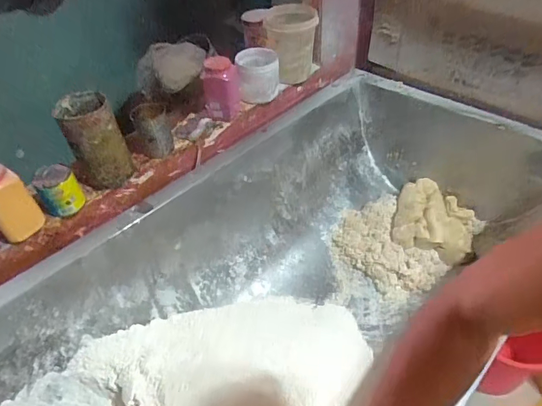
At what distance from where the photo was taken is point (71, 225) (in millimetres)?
830

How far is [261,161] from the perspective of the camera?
106.0cm

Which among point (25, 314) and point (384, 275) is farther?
point (384, 275)

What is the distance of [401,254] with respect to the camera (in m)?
1.112

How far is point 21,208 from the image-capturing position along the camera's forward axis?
749 millimetres

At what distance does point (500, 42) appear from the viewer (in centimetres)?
89.8

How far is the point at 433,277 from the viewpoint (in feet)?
3.454

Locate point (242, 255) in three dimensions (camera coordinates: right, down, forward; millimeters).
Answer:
(-75, 142, 1077)

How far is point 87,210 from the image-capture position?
0.843 meters

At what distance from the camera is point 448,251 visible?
106.7 centimetres

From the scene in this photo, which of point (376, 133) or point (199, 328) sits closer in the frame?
point (199, 328)

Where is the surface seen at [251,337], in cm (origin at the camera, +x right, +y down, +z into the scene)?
(-5.0, 33.7, 101.3)

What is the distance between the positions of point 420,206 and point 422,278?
213mm

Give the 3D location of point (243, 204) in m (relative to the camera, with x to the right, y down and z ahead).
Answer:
(-0.073, 0.003, 1.057)

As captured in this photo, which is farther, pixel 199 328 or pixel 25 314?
pixel 199 328

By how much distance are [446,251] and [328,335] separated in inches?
15.02

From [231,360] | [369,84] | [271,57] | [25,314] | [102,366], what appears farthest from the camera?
[369,84]

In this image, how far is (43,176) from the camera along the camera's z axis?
2.498 feet

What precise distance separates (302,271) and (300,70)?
0.568 meters

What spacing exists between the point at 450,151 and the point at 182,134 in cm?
76.5

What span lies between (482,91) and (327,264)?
60.6 centimetres

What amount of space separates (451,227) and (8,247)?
3.470 feet

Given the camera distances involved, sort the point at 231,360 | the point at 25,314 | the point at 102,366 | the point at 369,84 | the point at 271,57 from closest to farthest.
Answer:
the point at 25,314 → the point at 102,366 → the point at 231,360 → the point at 271,57 → the point at 369,84
